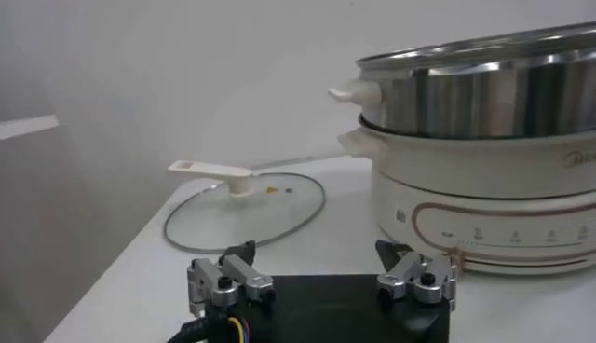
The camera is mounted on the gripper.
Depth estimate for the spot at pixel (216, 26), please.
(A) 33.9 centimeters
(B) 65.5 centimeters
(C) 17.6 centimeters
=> B
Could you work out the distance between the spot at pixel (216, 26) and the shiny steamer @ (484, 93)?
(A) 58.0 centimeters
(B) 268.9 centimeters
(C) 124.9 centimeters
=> A
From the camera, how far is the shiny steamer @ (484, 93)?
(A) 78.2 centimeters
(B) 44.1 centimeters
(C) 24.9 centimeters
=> C
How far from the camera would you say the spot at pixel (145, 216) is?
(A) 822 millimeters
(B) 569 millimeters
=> A
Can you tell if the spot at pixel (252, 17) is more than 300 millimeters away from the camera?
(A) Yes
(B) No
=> A
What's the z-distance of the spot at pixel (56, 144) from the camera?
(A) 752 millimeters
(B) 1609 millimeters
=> A
